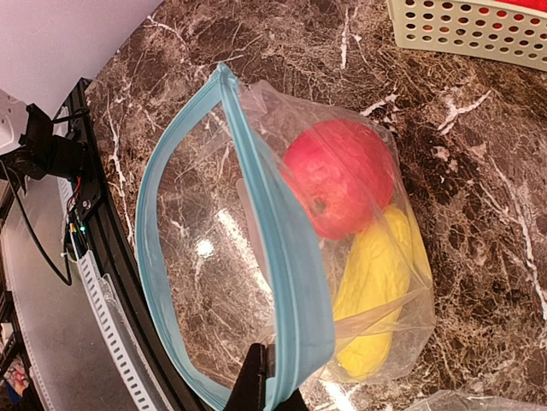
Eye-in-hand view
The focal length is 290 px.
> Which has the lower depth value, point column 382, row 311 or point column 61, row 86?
point column 382, row 311
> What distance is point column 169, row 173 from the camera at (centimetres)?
32.9
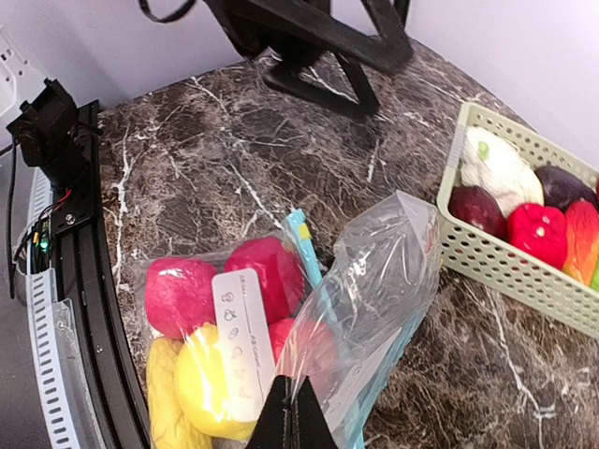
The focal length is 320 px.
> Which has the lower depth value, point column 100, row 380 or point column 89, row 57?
point column 100, row 380
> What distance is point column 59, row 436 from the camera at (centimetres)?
21.4
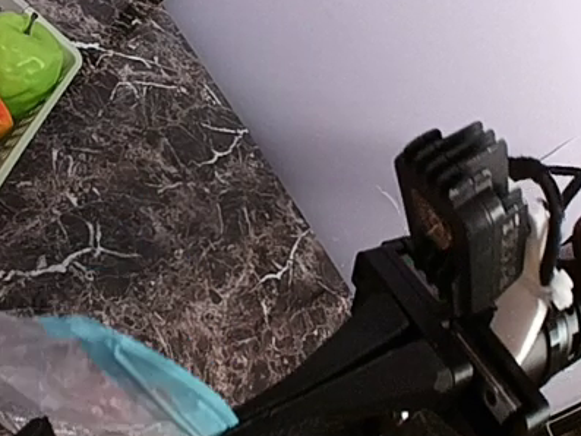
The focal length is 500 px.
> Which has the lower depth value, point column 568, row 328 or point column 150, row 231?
point column 568, row 328
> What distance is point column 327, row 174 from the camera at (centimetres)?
79.5
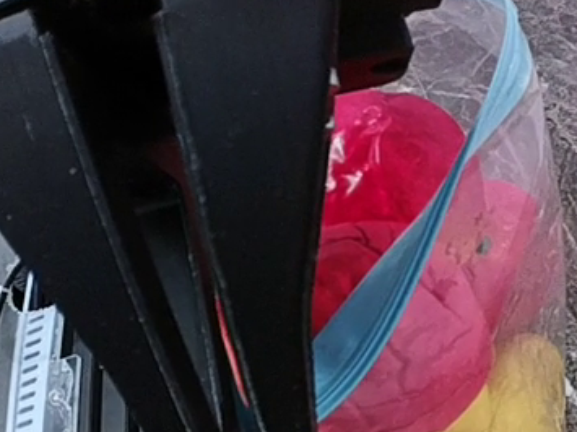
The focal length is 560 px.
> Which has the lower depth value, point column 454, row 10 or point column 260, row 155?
point column 260, row 155
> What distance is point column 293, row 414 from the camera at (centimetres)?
7.0
